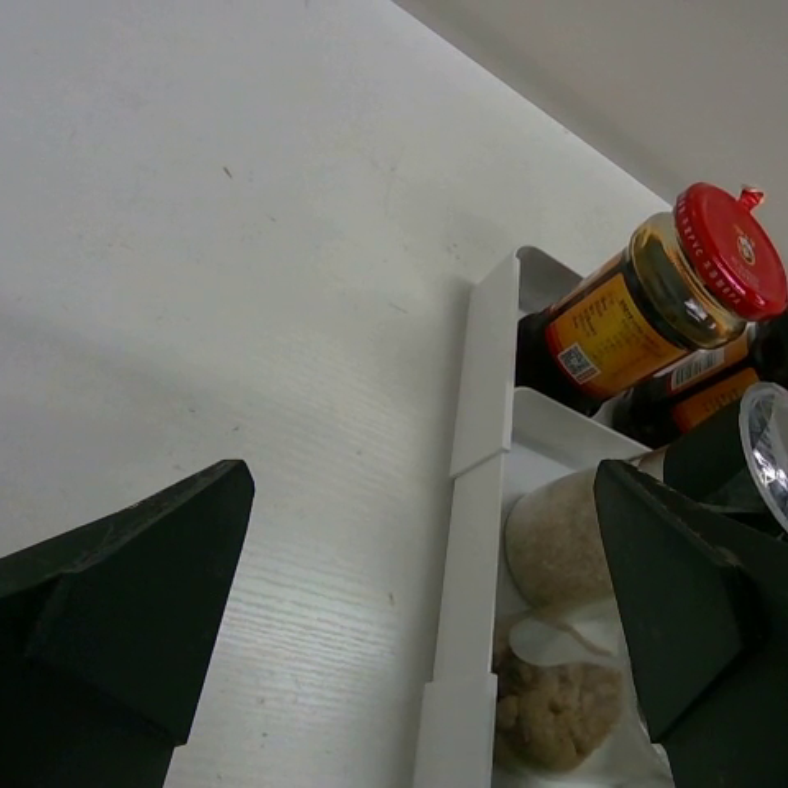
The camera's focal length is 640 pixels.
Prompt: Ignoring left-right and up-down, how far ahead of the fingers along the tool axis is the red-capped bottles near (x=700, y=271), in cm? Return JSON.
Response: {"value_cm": 11.8}

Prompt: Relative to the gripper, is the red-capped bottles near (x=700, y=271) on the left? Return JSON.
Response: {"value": false}

